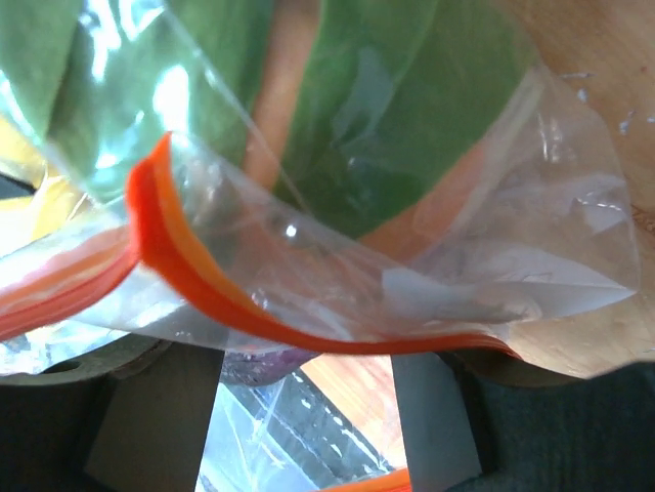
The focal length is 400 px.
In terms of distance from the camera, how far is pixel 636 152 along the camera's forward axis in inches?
3.53

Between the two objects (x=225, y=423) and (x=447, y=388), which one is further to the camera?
(x=225, y=423)

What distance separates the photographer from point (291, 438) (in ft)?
1.072

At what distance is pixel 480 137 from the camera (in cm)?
9.4

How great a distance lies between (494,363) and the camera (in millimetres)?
78

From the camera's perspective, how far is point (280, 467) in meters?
0.381

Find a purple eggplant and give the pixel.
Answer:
[261, 361]

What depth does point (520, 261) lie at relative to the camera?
0.341 feet

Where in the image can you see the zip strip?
[194, 288]

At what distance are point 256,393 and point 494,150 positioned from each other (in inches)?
11.10

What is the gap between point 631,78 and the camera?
84 millimetres

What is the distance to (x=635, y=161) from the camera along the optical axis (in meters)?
0.091

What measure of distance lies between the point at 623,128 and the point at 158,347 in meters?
0.115

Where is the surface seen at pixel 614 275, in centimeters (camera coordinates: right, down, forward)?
(7.7, 0.8, 10.5)

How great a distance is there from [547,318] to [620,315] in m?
0.019

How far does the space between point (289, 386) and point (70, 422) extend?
0.771 feet

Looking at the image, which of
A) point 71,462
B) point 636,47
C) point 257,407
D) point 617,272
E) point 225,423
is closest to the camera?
point 71,462

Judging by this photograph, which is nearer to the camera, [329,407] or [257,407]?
[329,407]

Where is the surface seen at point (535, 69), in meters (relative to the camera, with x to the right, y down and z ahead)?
(0.049, -0.040, 0.092)
